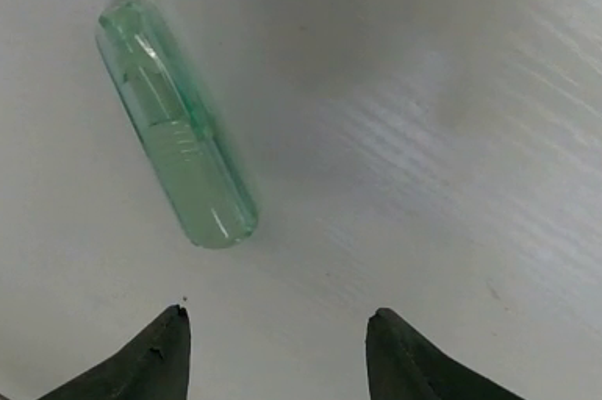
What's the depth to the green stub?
Approx. 7.5 in
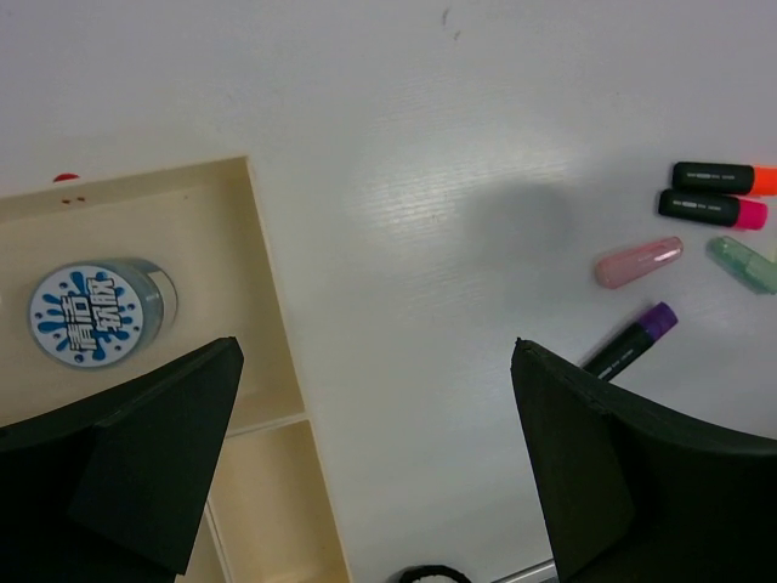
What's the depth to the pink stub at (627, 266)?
Approx. 16.1 in
